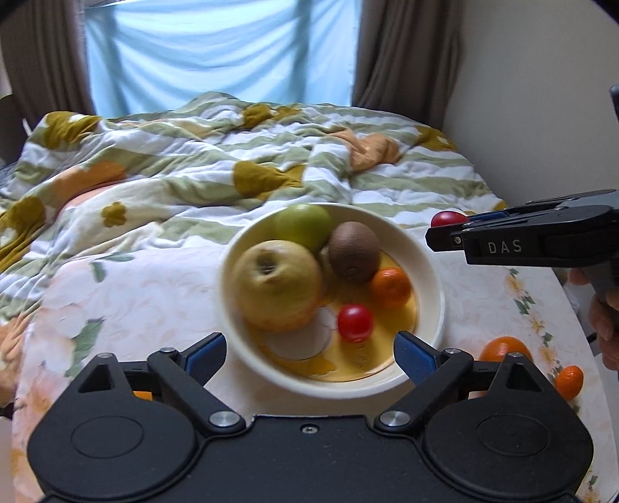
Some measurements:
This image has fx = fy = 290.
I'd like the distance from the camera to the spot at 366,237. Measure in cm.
25.4 cm
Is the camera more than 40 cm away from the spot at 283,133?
yes
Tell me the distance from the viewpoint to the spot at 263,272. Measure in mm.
202 mm
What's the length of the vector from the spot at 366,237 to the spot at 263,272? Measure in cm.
10.3 cm
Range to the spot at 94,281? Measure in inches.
9.9 in
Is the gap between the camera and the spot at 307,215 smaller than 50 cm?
yes
